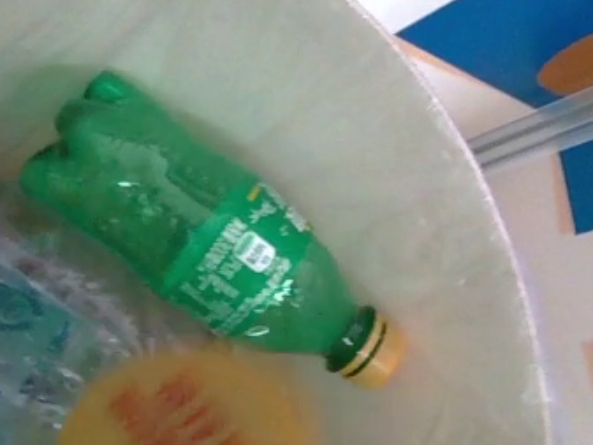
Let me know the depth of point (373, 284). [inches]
around 11.7 inches
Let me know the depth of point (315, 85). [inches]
around 10.3 inches
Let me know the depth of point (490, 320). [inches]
around 10.5 inches
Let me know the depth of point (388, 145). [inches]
around 10.6 inches
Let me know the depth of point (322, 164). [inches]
around 11.3 inches
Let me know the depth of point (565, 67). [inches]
around 26.3 inches
